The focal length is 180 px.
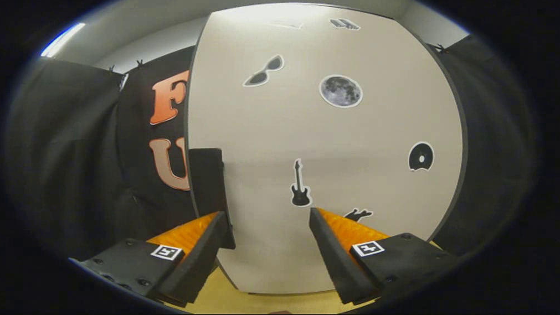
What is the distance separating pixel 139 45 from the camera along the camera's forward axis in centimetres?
98.6

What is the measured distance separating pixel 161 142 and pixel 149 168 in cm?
17.8

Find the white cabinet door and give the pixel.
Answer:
[328,139]

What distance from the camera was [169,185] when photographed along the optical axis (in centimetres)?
76.9

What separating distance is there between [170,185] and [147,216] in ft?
1.043

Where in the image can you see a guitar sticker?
(299, 184)

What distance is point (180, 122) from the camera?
2.416ft

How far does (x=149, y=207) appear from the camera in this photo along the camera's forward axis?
2.564 feet

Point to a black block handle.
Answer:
(206, 175)

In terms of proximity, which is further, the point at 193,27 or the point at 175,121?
the point at 193,27

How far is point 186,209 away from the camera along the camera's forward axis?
0.782 m

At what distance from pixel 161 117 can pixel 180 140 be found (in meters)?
0.191

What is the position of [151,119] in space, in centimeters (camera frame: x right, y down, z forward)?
(-65.8, -22.0, 74.6)

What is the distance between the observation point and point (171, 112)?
28.97 inches

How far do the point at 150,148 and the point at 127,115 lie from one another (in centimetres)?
30.7

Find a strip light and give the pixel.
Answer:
(63, 39)

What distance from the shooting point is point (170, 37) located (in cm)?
99.6

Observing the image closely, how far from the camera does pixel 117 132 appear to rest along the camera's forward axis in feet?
2.430

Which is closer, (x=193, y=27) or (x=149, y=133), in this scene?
(x=149, y=133)

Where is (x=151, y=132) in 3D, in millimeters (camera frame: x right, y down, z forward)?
(-653, -146, 751)

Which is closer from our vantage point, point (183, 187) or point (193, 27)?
point (183, 187)

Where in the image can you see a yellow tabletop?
(240, 300)
